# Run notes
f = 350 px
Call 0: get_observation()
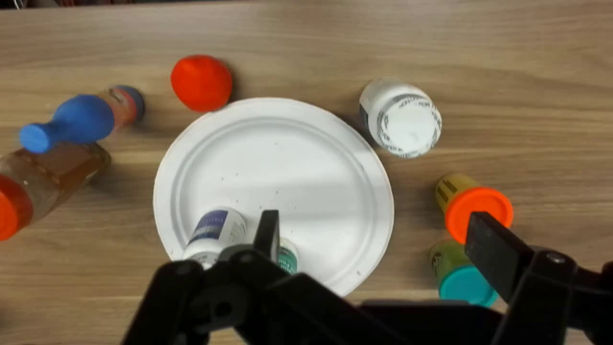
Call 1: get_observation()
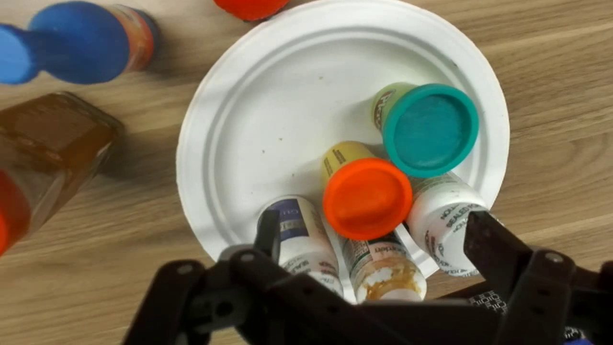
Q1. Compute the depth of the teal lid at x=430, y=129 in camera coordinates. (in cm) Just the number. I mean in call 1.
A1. 19.0

